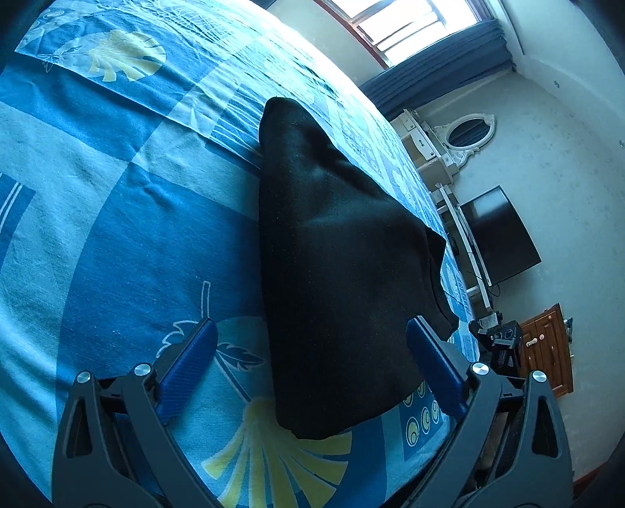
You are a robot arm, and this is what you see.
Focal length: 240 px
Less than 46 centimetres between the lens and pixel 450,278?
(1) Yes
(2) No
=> 2
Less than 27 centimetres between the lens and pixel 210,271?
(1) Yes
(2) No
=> 1
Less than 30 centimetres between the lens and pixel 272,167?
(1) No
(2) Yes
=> 2
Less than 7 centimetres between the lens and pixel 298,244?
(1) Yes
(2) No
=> 2
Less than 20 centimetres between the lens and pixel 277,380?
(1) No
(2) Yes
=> 2
